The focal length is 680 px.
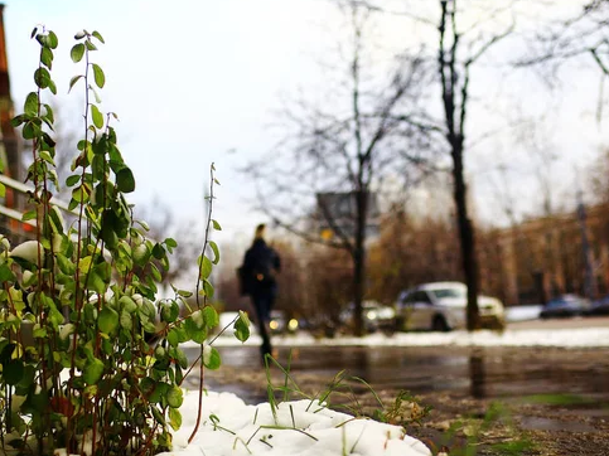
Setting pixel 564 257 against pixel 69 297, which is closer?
pixel 69 297

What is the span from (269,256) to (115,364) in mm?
8263

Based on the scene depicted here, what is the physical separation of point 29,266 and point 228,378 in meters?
5.73

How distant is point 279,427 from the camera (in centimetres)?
281

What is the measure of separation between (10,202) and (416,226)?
1723 inches

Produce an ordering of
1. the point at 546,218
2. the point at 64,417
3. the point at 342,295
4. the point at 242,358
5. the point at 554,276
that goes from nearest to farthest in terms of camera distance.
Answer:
the point at 64,417
the point at 242,358
the point at 342,295
the point at 546,218
the point at 554,276

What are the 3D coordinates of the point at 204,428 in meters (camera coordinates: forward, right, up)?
(3.26, -0.48, -0.96)

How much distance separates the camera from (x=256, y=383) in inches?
289

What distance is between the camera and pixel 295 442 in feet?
9.10

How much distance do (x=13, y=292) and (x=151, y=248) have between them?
0.55 m

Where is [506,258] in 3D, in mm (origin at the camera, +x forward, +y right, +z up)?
(57747, 17044, -2611)

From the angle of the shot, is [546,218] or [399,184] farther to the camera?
[546,218]

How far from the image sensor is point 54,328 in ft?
8.15

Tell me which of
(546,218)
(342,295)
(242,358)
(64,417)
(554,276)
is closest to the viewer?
(64,417)

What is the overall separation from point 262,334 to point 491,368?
352cm

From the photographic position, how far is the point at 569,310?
148 feet

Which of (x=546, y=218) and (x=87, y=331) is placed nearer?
(x=87, y=331)

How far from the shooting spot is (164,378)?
3029 millimetres

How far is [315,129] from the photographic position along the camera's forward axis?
1915 centimetres

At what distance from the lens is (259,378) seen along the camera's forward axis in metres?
7.97

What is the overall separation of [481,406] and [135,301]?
3.36m

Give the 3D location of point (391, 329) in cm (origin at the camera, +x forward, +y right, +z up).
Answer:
(1884, 240, -280)

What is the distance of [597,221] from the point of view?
52.2 m
